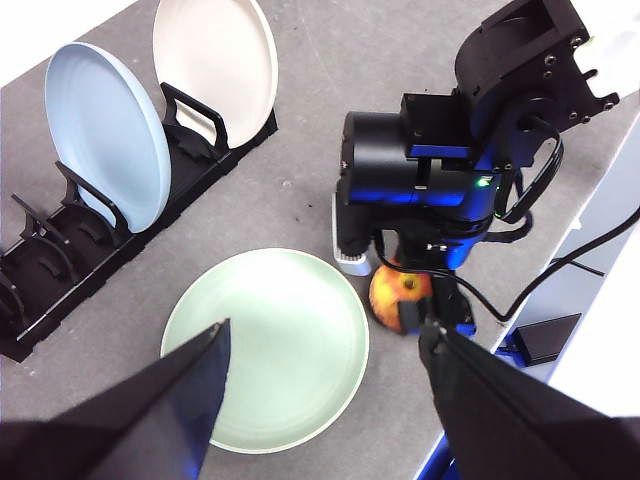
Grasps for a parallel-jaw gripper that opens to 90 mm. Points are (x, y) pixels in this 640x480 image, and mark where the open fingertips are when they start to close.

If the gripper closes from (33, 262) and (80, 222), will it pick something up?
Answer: Yes

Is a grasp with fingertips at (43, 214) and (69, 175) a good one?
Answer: No

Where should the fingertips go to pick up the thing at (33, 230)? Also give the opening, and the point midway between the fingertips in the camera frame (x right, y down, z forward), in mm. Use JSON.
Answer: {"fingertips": [[44, 258], [74, 232]], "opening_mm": 41, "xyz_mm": [-302, 6, 515]}

